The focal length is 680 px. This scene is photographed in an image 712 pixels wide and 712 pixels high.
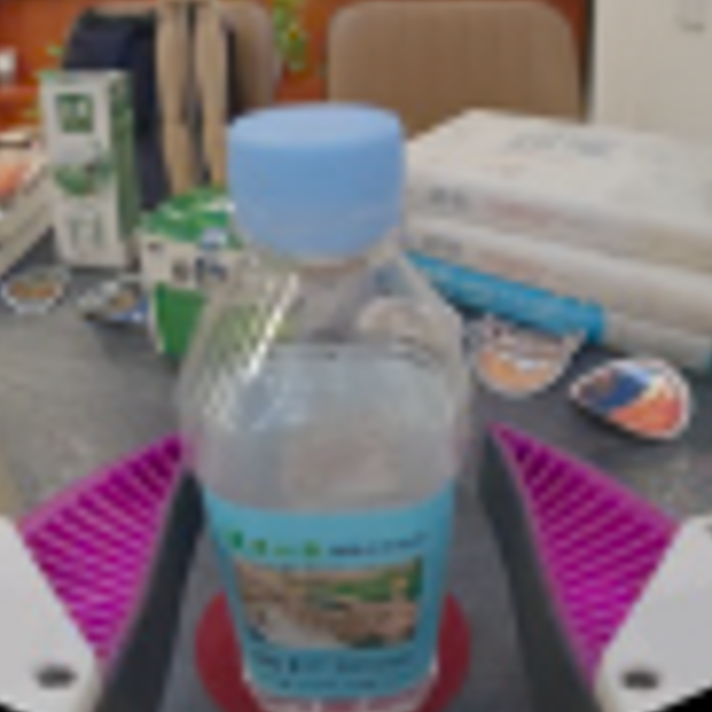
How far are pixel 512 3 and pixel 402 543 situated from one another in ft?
3.337

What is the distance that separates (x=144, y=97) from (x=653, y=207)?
0.900 meters

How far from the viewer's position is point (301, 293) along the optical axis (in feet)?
0.386

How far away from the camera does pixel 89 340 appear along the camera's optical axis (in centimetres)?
37.8

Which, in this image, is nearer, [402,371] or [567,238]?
[402,371]

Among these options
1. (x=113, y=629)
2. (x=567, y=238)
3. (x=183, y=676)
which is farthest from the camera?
(x=567, y=238)

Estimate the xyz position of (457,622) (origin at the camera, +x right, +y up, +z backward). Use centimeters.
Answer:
(3.4, -9.3, -21.9)

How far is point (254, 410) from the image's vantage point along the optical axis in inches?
4.59

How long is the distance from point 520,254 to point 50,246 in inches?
13.64

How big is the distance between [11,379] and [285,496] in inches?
10.91

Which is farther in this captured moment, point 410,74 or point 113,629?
point 410,74

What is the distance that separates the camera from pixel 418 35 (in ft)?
3.108

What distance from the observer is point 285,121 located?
0.116 meters

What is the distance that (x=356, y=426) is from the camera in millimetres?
116

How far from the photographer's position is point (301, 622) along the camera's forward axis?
5.68 inches

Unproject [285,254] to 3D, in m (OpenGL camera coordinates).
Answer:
(-0.012, 0.017, -0.116)

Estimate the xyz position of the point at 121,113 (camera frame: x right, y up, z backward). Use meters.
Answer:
(-0.156, 0.153, -0.410)

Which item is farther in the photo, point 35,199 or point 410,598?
point 35,199

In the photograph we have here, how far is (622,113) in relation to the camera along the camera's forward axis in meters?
1.056

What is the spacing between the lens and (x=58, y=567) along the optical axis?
100 millimetres

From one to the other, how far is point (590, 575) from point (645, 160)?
1.197 feet

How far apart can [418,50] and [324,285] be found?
953 millimetres

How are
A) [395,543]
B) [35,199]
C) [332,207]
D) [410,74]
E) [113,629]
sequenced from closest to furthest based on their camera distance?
[113,629] < [332,207] < [395,543] < [35,199] < [410,74]
